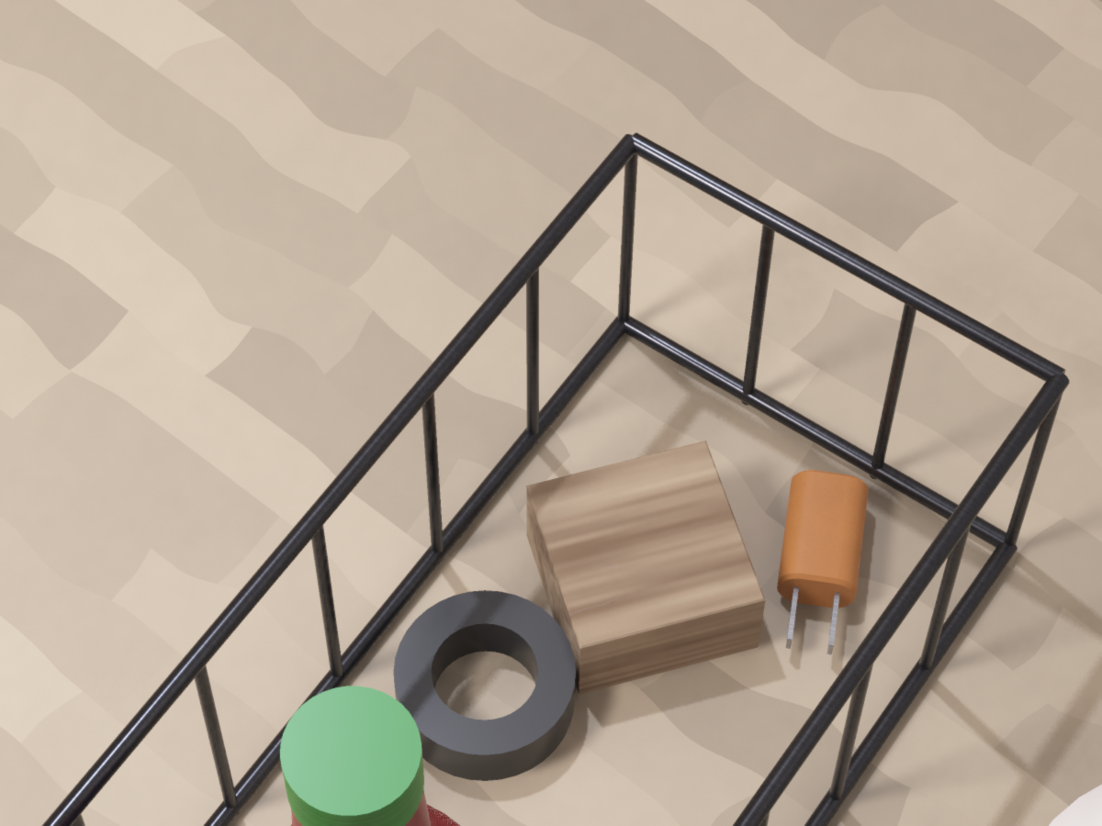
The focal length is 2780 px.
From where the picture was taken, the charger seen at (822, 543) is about 85.6 cm away.
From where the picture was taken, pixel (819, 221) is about 94.1 cm away.
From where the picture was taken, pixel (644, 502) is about 84.7 cm away.
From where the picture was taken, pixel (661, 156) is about 82.4 cm away.
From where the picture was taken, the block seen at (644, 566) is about 83.5 cm away.
